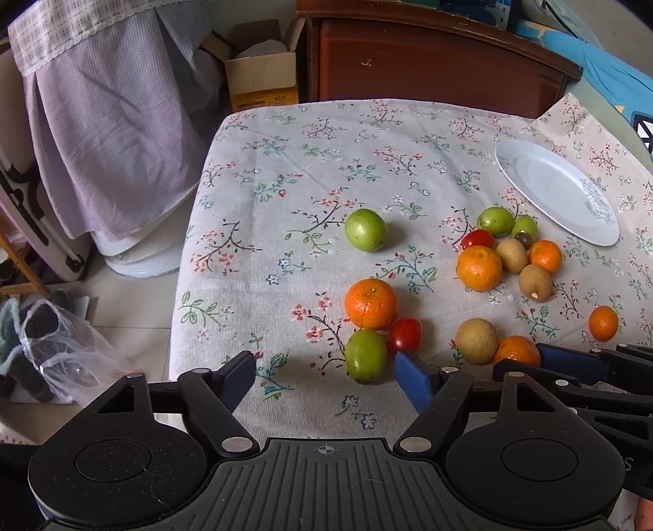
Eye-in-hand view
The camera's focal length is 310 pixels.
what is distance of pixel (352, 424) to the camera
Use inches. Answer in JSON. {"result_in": 6}
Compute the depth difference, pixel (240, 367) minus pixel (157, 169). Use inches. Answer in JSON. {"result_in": -13}
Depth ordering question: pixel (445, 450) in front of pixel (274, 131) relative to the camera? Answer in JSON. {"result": true}
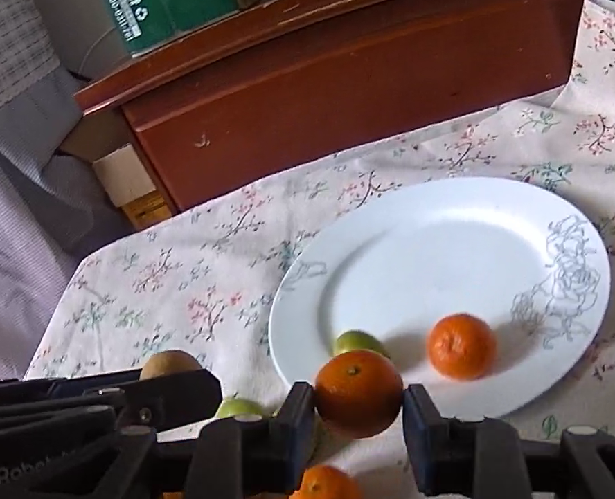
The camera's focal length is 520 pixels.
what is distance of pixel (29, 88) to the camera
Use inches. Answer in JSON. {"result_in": 24}
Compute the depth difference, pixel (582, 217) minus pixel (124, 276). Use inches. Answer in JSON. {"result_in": -8}
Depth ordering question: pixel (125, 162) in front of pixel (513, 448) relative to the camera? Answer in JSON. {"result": false}
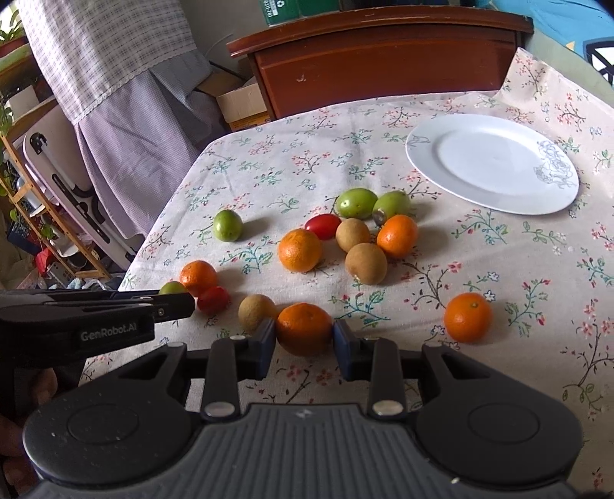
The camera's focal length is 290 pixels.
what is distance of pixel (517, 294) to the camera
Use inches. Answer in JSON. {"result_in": 6}
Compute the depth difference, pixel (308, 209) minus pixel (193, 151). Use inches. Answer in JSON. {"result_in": -11}
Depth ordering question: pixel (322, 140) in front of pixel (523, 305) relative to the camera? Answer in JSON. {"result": false}
